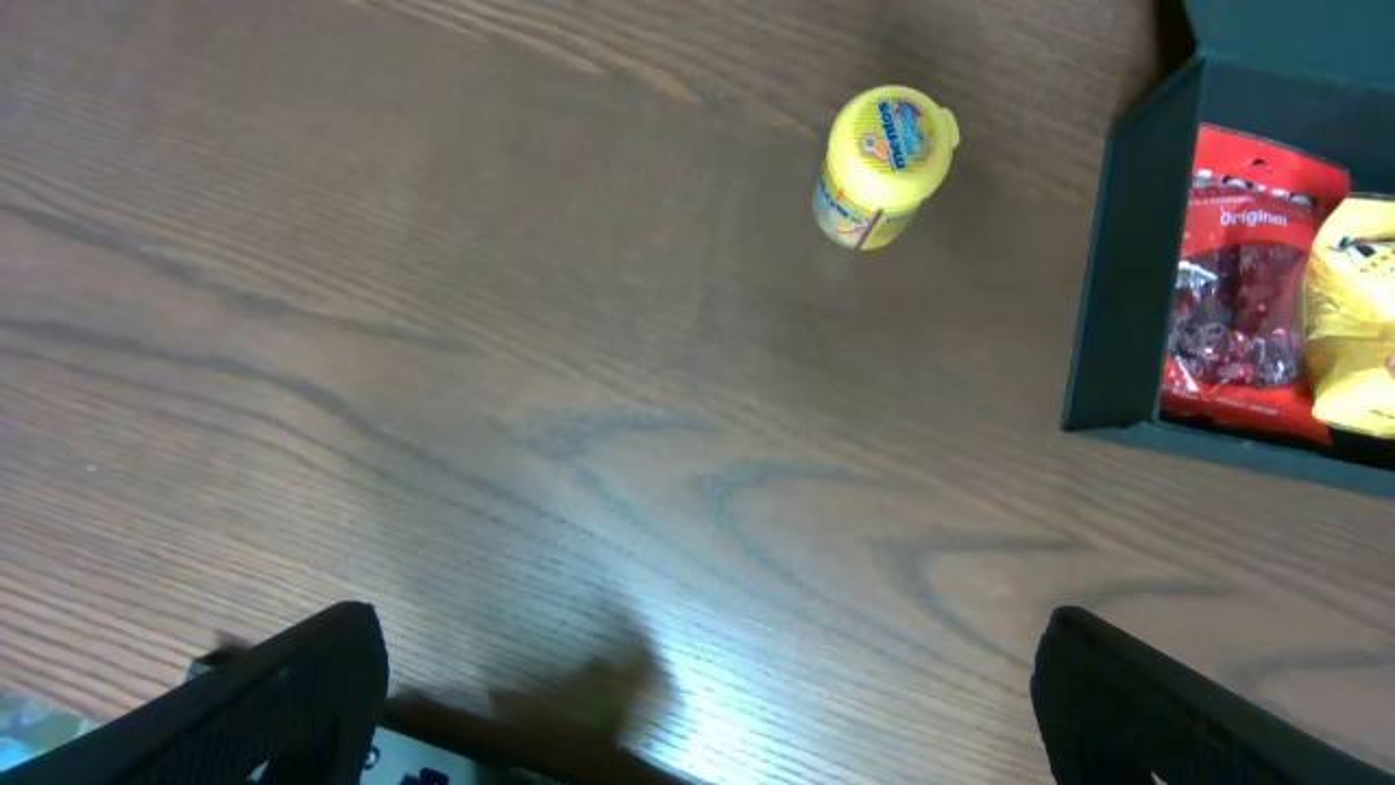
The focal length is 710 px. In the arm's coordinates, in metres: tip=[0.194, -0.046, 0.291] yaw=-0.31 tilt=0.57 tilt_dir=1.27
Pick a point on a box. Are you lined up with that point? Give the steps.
Box: at (1287, 77)
Going straight down, the gripper lands at: (702, 514)
Offset right in the picture: about 0.269 m
Offset up in the picture: about 0.208 m
Picture right, in the arm's axes = (cos(yaw), sin(yaw)) = (cos(-0.31), sin(-0.31)) = (0.952, -0.305)
Picture up, in the arm's axes = (-sin(yaw), cos(yaw)) = (0.305, 0.952)
Move = offset right * picture right + offset up * picture up = 0.269 * (0.952, -0.305) + 0.208 * (0.305, 0.952) = (0.320, 0.116) m
New position = tip + move = (0.194, -0.046) + (0.320, 0.116) = (0.514, 0.070) m
Length of the move = sqrt(0.320^2 + 0.116^2) = 0.340 m
Lined up (within 0.02 m)? 0.340 >= 0.02, so no
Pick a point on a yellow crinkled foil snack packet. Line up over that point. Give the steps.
Yellow crinkled foil snack packet: at (1348, 286)
Going straight down, the gripper lands at: (702, 514)
Offset right in the picture: about 0.333 m
Offset up in the picture: about 0.121 m
Picture right, in the arm's axes = (cos(yaw), sin(yaw)) = (cos(-0.31), sin(-0.31)) = (0.952, -0.305)
Picture up, in the arm's axes = (-sin(yaw), cos(yaw)) = (0.305, 0.952)
Move = offset right * picture right + offset up * picture up = 0.333 * (0.952, -0.305) + 0.121 * (0.305, 0.952) = (0.354, 0.014) m
New position = tip + move = (0.194, -0.046) + (0.354, 0.014) = (0.548, -0.032) m
Length of the move = sqrt(0.354^2 + 0.014^2) = 0.354 m
Already lined up (within 0.02 m)? 0.354 >= 0.02, so no
